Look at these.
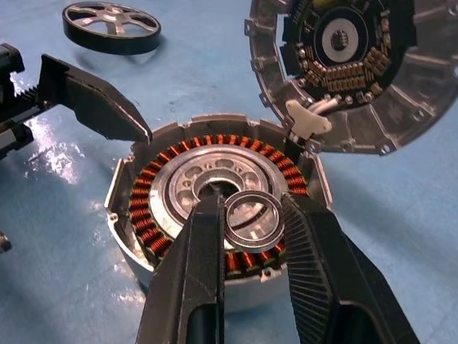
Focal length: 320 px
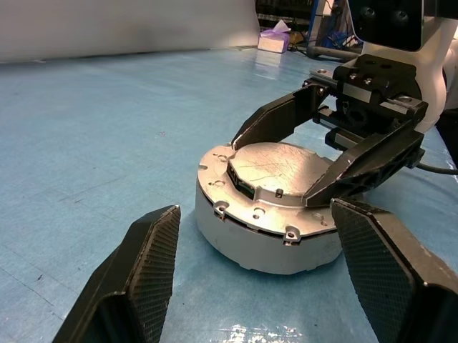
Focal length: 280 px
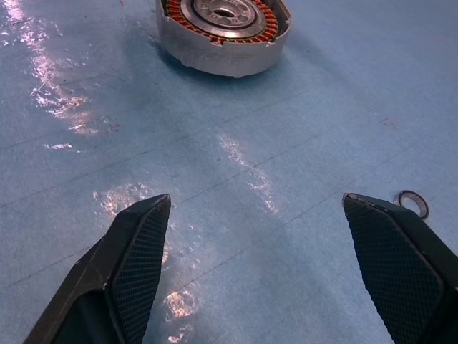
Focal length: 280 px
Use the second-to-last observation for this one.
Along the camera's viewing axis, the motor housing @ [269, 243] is 12.7 cm out.
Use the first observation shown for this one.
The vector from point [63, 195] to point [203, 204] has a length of 12.3 cm.
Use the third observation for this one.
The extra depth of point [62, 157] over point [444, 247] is 8.5 cm.
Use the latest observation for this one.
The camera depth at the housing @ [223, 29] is 18.9 cm.
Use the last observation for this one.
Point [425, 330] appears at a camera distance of 6.3 cm.
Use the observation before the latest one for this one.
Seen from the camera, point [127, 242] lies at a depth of 7.6 cm.
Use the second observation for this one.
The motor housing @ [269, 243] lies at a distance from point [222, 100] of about 32.9 cm.
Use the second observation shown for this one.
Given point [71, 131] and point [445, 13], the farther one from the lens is point [71, 131].
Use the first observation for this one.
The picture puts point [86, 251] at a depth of 15.7 cm.
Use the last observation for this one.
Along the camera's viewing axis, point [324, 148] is 18.7 cm out.
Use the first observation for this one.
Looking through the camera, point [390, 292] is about 6.4 cm away.
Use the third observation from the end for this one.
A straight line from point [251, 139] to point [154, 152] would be 5.1 cm long.
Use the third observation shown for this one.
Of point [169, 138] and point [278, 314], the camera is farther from point [169, 138].
